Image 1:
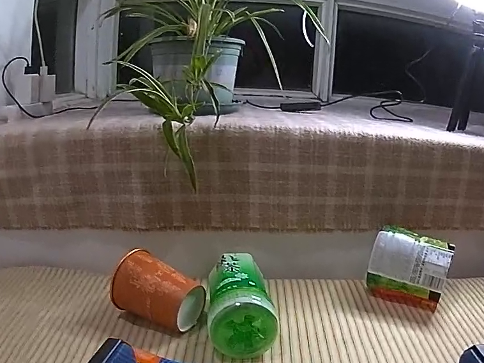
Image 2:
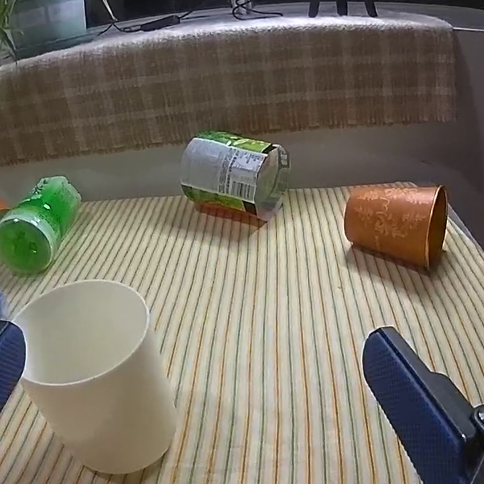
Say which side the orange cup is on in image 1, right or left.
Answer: left
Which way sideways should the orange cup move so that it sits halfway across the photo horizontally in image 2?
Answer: left
